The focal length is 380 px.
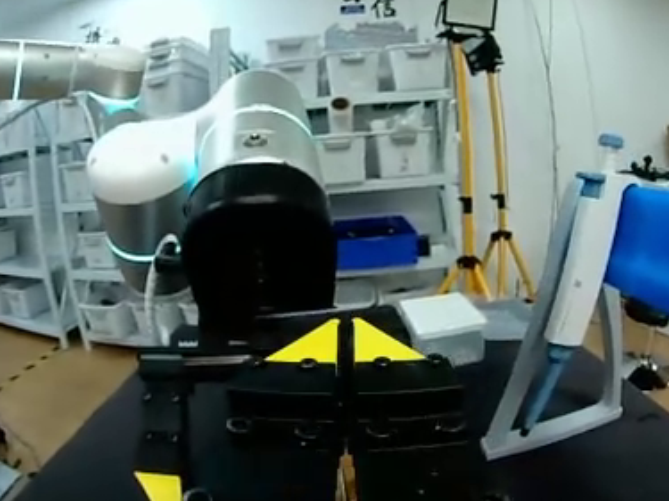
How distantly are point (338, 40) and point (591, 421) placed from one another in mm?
2342

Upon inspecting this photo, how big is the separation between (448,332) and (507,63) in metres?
2.285

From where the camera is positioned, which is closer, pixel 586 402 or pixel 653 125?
pixel 586 402

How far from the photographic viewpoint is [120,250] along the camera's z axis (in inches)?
11.52

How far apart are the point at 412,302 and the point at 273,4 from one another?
2275 mm

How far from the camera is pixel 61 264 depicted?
222.9cm

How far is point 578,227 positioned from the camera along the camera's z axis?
0.670 feet

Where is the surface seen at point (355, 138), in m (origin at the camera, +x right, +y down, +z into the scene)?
(0.095, -0.504, 1.638)

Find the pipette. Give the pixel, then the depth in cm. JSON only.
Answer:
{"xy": [568, 289], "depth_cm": 21.1}

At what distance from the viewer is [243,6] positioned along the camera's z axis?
2.056 m

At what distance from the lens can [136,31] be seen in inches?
82.96

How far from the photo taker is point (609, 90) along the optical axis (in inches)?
81.77

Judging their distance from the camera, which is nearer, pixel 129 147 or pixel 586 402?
pixel 129 147

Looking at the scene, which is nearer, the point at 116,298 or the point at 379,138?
the point at 379,138

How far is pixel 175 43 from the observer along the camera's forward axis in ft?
5.335

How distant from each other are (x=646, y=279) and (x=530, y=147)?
2403 mm

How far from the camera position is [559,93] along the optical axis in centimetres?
211.4

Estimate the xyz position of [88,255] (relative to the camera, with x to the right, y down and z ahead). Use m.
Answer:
(-1.535, 0.097, 2.001)
